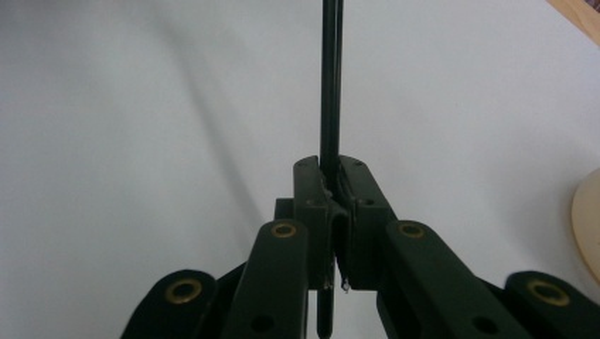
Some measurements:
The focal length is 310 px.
Q1. I want to know how far point 208,211 is from the thin black rod @ 330,78.
A1. ~4.0 inches.

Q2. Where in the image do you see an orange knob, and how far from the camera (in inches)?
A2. Not found.

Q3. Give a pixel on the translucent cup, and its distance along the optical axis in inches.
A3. Can't see any translucent cup.

Q4. whether point 30,115 is farther from the viewer than point 58,252
Answer yes or no.
A4. Yes.

